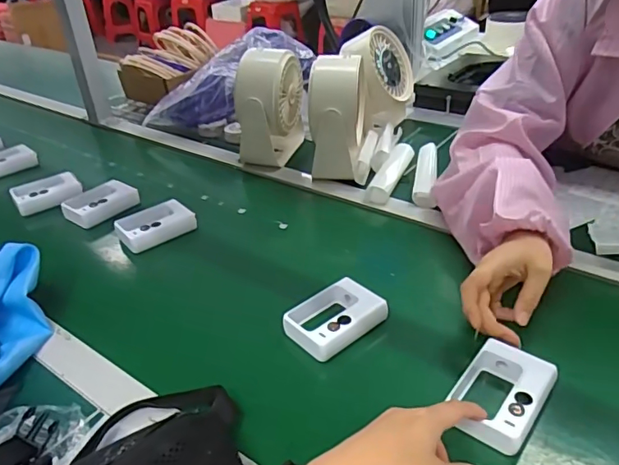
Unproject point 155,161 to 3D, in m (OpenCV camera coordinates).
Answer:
(-0.304, -0.140, 1.023)

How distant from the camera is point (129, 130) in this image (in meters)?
1.057

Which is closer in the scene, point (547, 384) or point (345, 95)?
point (547, 384)

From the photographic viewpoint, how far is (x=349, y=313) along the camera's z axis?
52.9 centimetres

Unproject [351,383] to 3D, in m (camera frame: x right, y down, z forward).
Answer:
(0.042, 0.151, 0.518)

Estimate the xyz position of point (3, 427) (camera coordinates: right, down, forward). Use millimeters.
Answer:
(-246, 157, 416)

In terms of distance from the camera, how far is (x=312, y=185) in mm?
814

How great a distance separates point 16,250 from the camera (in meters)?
0.566

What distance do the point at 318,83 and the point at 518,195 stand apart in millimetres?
326

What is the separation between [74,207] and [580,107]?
2.438 ft

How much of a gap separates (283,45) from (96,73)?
37.3cm

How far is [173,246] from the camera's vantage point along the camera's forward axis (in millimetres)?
710

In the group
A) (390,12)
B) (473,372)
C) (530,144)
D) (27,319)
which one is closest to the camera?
(473,372)

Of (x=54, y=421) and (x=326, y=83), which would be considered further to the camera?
(x=326, y=83)

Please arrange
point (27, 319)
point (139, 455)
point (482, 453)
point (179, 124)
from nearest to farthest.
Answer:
point (139, 455), point (482, 453), point (27, 319), point (179, 124)

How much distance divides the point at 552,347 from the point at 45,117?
1.040 metres

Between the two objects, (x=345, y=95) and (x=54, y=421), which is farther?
(x=345, y=95)

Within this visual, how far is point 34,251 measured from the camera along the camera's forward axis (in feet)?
1.894

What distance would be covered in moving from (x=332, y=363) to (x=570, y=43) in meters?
0.518

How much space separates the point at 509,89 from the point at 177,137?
1.980 ft

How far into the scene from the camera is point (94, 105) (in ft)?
3.423

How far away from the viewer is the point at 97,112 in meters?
1.053

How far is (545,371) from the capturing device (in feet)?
1.492
